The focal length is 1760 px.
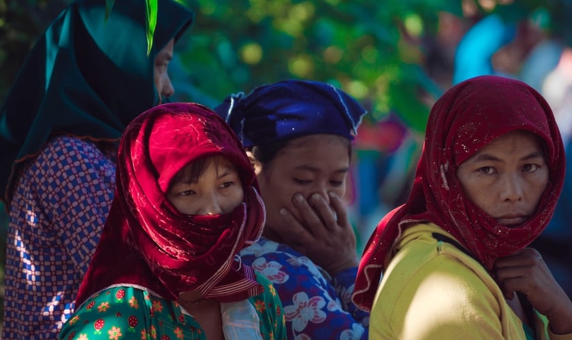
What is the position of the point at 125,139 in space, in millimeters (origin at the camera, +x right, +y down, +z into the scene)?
(-497, -96, 5453)

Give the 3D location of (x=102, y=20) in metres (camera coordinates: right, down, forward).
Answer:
(-0.75, -0.61, 7.19)

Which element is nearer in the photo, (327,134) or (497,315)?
(497,315)

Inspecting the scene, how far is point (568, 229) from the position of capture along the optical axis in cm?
1594

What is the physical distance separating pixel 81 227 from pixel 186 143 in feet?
3.58

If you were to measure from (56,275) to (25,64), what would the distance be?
49.4 inches

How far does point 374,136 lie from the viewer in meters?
20.2

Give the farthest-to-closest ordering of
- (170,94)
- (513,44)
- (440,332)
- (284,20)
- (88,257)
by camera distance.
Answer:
(513,44)
(284,20)
(170,94)
(88,257)
(440,332)

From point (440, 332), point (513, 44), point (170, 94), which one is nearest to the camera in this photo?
point (440, 332)

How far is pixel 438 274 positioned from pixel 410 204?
2.02ft

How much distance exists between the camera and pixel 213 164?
538 centimetres

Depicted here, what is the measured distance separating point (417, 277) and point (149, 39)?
1033mm

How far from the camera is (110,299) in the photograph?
5059 mm

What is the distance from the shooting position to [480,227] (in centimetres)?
529

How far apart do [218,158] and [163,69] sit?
2.13 metres

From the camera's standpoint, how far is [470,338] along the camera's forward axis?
4.72 meters

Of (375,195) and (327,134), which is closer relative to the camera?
(327,134)

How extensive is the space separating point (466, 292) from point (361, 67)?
33.4ft

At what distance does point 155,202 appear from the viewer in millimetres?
5141

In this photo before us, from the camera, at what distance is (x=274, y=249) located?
6.53 metres

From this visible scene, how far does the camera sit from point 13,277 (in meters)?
6.57

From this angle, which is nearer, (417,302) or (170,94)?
(417,302)

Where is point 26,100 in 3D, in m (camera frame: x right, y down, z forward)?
(-1.06, -0.28, 7.16)
